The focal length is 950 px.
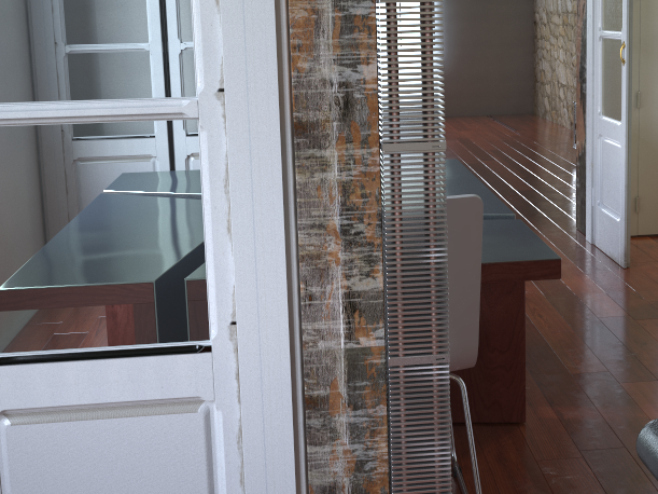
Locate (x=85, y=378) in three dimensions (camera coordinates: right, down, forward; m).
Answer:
(-0.44, 0.23, 1.81)

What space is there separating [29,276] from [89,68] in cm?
39

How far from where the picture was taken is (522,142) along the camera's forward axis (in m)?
9.06

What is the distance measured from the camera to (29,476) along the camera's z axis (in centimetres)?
186

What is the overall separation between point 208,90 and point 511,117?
9.81 meters

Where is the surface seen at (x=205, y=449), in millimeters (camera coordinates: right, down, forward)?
(-228, 374, 1862)

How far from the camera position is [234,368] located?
1814mm

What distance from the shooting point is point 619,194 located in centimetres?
475

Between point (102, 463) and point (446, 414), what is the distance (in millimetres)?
642

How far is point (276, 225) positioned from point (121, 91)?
1.18 ft

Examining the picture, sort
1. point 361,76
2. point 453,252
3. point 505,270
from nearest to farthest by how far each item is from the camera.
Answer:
point 361,76
point 453,252
point 505,270

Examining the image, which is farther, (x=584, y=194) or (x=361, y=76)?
(x=584, y=194)

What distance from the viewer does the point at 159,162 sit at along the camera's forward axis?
173cm

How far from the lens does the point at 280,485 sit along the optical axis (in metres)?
1.86

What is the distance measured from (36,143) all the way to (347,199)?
1.81ft

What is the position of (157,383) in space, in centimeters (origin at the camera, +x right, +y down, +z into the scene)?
(-31, 25, 181)

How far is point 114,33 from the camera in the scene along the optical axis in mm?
1673

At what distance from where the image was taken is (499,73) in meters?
11.3

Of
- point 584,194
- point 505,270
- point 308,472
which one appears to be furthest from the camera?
point 584,194

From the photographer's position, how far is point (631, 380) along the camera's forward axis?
338 centimetres

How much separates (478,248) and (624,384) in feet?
4.83

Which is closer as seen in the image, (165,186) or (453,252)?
(165,186)

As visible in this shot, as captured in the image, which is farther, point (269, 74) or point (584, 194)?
point (584, 194)
